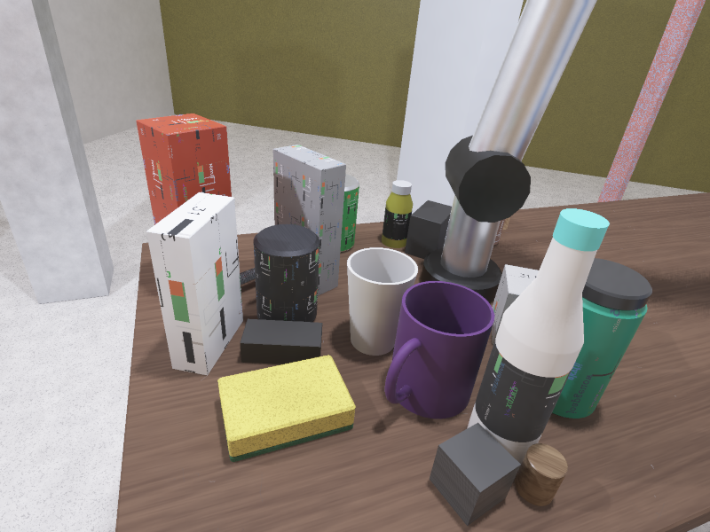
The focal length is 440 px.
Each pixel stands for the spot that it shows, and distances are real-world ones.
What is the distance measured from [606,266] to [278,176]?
383 mm

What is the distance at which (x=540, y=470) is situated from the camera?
341 millimetres

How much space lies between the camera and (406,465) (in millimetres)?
379

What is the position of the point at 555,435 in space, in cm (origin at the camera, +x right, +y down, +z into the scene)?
(19.3, 16.4, 41.9)

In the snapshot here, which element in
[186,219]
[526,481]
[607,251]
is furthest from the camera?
[607,251]

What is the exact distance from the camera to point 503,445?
0.367m

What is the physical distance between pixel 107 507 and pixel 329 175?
1.069 metres

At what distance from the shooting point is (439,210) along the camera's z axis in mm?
694

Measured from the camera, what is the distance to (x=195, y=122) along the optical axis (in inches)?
19.40

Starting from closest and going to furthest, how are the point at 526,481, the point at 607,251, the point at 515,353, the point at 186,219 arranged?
the point at 515,353 → the point at 526,481 → the point at 186,219 → the point at 607,251

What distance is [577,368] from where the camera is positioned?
0.402 m

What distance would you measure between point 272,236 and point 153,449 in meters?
0.237

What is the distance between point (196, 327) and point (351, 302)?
0.159 meters

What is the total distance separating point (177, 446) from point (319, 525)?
0.141 meters

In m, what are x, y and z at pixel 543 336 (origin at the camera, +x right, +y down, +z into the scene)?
(0.134, 0.050, 0.310)

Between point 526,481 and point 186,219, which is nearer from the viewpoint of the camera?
point 526,481

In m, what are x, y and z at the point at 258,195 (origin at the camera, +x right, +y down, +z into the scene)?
(-0.618, -0.453, 2.796)

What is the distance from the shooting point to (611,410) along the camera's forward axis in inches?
17.83

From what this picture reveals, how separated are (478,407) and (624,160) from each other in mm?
1653

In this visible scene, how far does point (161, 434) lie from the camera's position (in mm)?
387

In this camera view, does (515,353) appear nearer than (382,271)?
Yes

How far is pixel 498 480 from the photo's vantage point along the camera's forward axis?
325 mm
